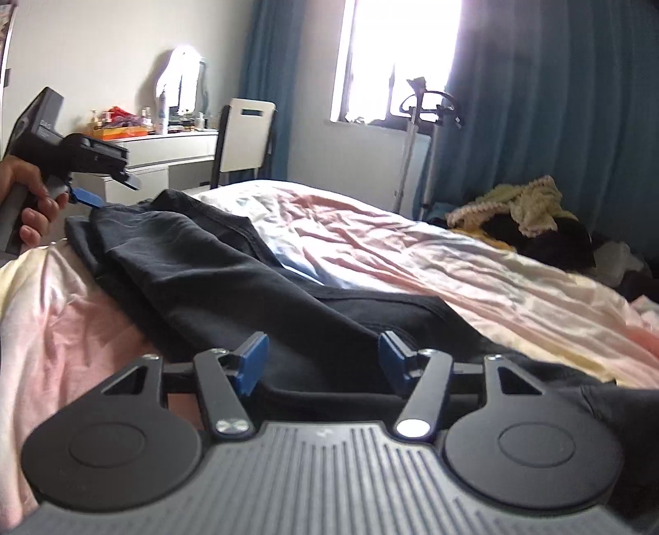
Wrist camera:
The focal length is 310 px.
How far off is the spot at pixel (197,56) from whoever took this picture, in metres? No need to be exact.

1.41 m

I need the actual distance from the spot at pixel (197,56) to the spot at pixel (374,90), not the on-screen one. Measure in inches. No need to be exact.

44 in

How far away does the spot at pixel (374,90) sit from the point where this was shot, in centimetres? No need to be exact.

171 cm

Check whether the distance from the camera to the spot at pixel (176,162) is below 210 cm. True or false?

true

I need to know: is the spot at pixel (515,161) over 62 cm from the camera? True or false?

true

